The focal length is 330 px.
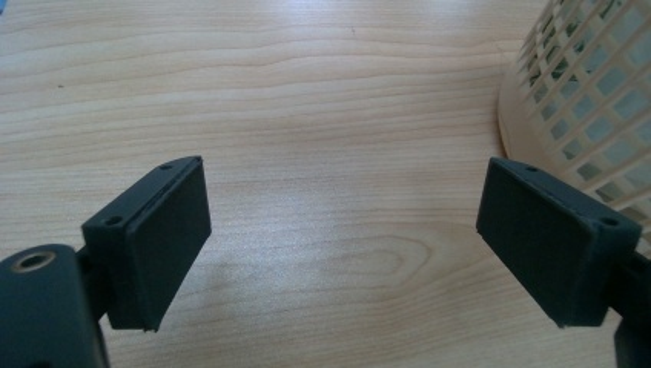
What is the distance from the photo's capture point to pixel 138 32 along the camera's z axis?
179mm

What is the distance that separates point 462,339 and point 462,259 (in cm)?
3.1

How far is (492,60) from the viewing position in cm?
20.7

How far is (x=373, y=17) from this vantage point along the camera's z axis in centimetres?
21.2

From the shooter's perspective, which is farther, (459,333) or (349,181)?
(349,181)

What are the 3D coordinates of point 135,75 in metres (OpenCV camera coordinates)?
(-0.095, -0.054, 0.165)

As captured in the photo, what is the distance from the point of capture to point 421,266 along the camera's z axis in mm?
136

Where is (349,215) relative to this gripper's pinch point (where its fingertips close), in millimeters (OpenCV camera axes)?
(5, 18, 35)

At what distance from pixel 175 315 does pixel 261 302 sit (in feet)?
0.098

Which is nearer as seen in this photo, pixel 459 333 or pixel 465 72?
pixel 459 333

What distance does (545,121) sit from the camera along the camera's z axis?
0.476 feet

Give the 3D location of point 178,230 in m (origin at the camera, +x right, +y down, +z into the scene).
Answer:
(-0.036, 0.012, 0.082)

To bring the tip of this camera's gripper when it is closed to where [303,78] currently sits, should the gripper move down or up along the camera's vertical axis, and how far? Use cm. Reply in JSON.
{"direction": "up", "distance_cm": 5.2}

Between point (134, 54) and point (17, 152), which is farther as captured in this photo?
point (134, 54)

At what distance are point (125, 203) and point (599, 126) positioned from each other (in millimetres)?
160

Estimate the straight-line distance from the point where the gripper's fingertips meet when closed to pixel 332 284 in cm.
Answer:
4.8

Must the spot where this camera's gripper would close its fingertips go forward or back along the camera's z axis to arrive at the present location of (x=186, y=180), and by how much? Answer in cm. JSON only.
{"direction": "back", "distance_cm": 2.2}

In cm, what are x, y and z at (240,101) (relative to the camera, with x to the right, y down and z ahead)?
(-4.2, -4.1, 16.5)

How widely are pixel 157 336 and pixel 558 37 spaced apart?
0.644ft

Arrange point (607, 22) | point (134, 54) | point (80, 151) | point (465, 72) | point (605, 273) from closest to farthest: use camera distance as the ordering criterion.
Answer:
point (605, 273)
point (607, 22)
point (80, 151)
point (134, 54)
point (465, 72)

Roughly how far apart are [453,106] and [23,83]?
214mm

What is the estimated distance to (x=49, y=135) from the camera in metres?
0.144

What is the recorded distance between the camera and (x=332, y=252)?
5.29 inches

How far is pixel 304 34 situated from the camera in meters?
0.195

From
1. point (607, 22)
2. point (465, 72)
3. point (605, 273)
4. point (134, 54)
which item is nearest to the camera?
point (605, 273)

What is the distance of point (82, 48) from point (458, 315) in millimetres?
217

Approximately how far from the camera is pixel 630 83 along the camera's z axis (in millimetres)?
111
